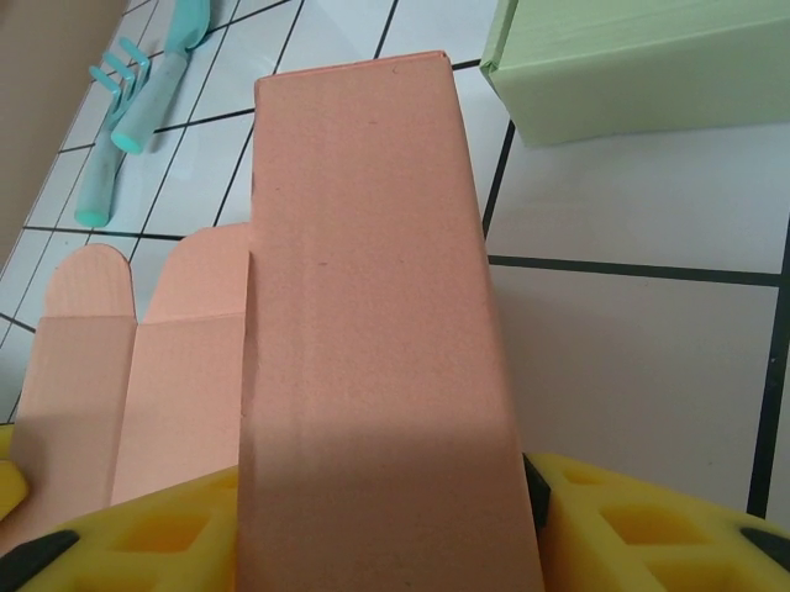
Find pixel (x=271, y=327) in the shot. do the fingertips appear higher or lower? lower
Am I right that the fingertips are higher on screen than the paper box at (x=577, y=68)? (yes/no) no
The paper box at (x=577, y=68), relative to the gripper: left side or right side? right
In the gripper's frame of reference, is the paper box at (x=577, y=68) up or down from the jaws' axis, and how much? 70 millimetres up
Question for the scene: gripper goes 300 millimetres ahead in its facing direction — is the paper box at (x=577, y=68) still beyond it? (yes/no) no
